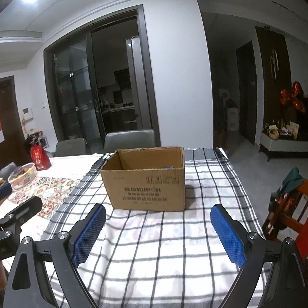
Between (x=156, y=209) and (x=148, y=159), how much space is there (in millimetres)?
176

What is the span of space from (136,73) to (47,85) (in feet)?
4.417

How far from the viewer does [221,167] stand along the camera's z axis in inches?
23.21

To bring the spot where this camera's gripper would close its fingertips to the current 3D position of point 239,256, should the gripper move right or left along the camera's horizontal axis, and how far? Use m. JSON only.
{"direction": "right", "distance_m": 0.045}

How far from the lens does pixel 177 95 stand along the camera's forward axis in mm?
1391

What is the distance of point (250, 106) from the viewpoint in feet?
7.929

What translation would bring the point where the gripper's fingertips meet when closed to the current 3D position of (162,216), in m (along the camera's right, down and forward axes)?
(0.020, 0.138, 0.272)

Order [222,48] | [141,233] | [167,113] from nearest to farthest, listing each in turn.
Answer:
[141,233], [167,113], [222,48]

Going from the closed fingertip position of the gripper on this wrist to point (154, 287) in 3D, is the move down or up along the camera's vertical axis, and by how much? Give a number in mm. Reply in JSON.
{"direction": "down", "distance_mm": 228}

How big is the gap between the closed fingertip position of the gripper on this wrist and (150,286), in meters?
0.244

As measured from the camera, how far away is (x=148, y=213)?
418 millimetres

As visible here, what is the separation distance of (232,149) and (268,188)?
1.156 meters

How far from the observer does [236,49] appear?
93.38 inches

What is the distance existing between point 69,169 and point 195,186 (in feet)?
2.365

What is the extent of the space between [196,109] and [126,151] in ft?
3.769

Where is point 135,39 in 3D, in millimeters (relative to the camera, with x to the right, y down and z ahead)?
(-232, -1370, 1346)

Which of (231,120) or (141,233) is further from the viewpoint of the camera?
(231,120)

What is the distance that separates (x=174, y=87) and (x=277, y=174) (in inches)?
68.91

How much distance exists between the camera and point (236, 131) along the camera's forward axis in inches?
126.09

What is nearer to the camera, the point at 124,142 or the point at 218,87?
the point at 124,142

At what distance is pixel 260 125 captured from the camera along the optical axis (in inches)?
81.97

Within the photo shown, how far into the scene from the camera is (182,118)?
148.7 cm

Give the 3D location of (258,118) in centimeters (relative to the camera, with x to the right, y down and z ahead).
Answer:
(190.3, -69.8, 214.5)

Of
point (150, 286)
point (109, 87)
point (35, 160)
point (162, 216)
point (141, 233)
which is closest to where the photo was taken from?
point (150, 286)

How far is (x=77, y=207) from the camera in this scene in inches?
18.51

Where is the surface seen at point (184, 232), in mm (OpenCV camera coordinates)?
(79, 203, 337)
